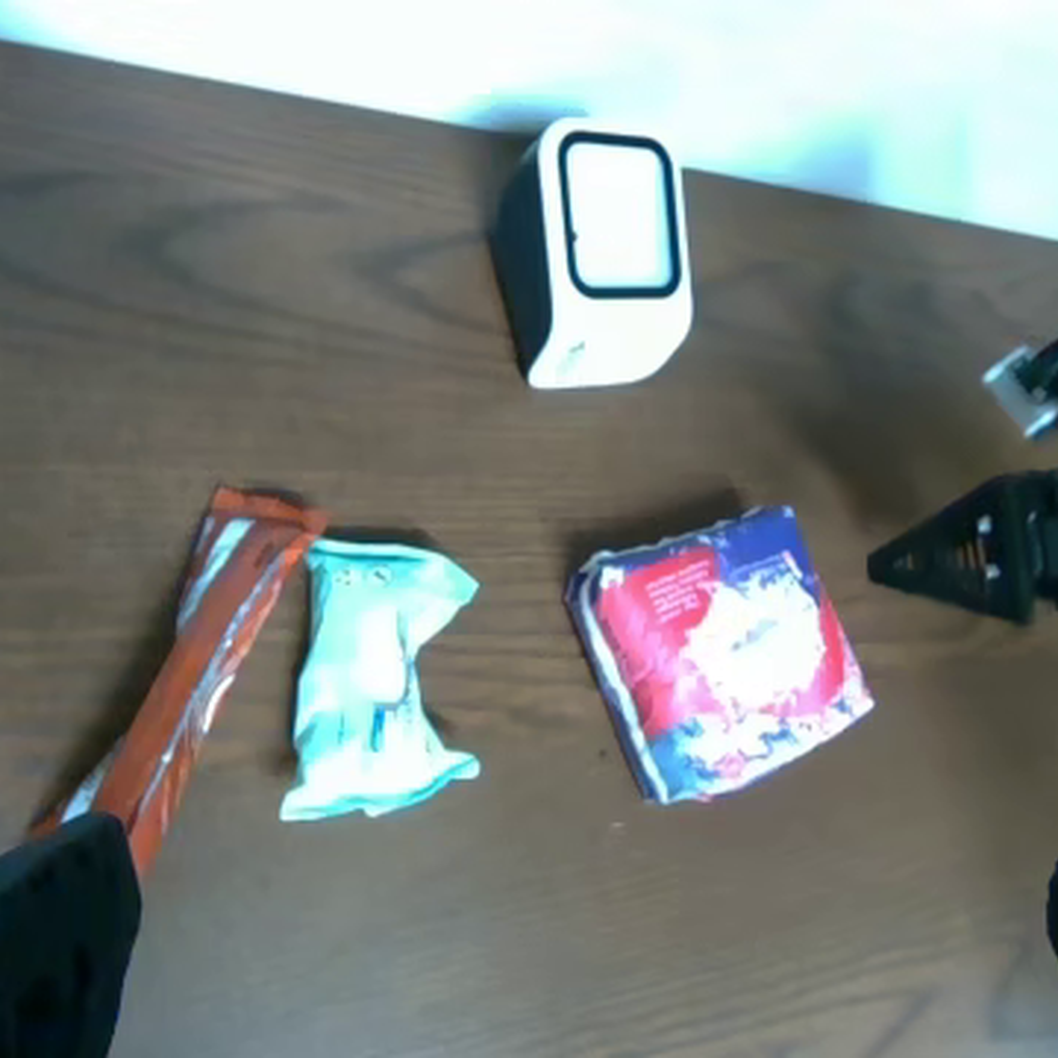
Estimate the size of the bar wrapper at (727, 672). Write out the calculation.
Actual size ≈ 12.3 cm
Endpoints: (674, 540), (767, 772)
Size in the image = √((767 − 674)² + (772 − 540)²) = 250 px
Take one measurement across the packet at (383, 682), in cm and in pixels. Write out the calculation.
Actual size ≈ 11.7 cm
Endpoints: (377, 814), (391, 544)
Size in the image = √((391 − 377)² + (814 − 544)²) = 270 px
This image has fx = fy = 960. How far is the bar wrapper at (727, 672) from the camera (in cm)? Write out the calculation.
Depth = focal length × actual size ÷ size in the image = 960 × 12.3 ÷ 250 = 47.2 cm
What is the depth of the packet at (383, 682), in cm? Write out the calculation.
Depth = focal length × actual size ÷ size in the image = 960 × 11.7 ÷ 270 = 41.6 cm
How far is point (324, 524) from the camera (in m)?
0.432
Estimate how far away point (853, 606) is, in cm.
60.2
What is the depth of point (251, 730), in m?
0.411
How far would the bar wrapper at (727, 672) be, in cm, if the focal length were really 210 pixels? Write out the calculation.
Depth = focal length × actual size ÷ size in the image = 210 × 12.3 ÷ 250 = 10.3 cm
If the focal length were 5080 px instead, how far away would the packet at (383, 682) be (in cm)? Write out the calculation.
Depth = focal length × actual size ÷ size in the image = 5080 × 11.7 ÷ 270 = 220.1 cm
